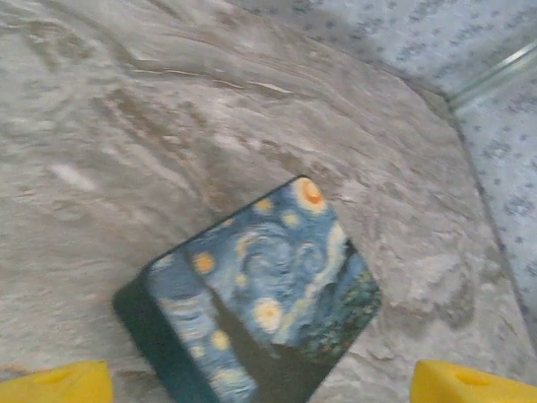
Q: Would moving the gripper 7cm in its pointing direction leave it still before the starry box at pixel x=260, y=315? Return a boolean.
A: True
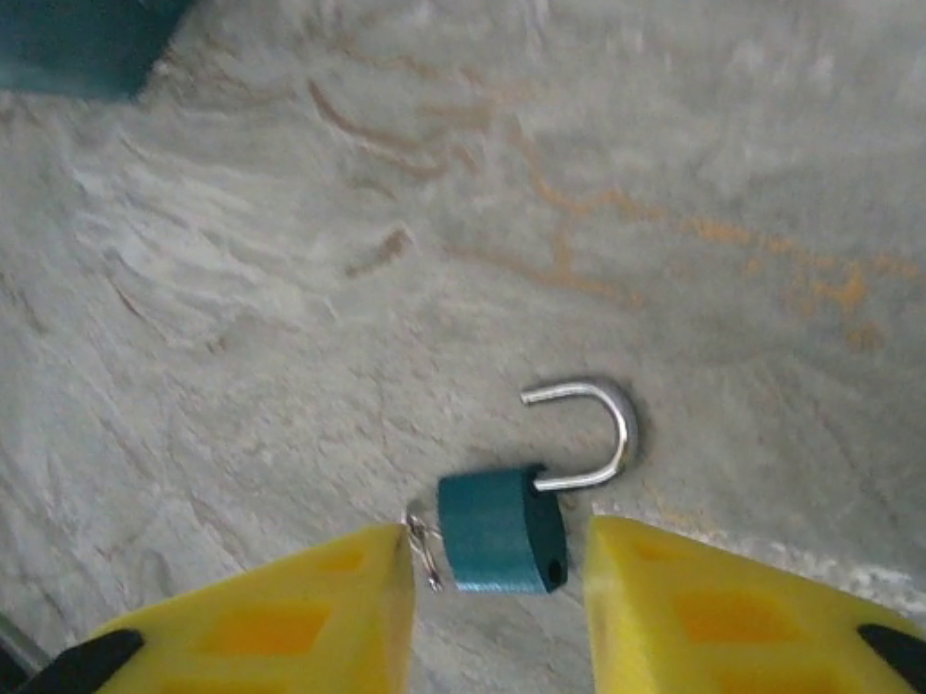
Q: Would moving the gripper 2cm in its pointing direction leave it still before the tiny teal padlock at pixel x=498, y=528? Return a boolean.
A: True
